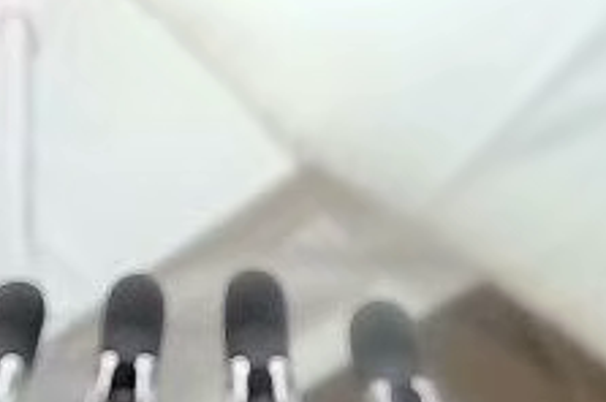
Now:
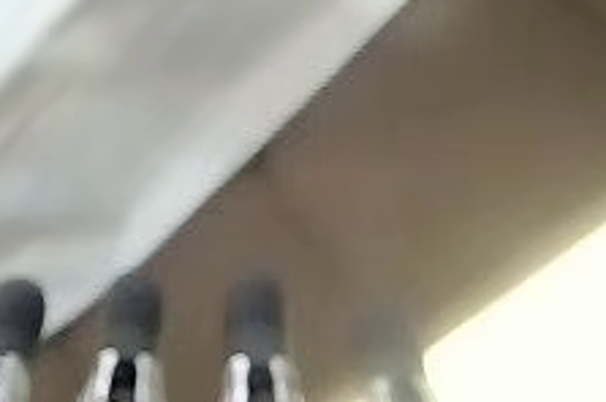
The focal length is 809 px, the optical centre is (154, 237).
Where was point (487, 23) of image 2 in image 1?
out of view
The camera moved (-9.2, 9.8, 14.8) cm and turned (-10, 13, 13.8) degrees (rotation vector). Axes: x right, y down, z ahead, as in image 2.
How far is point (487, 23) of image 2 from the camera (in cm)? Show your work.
In image 1: out of view, so can't triangulate
Estimated depth: about 45.8 cm
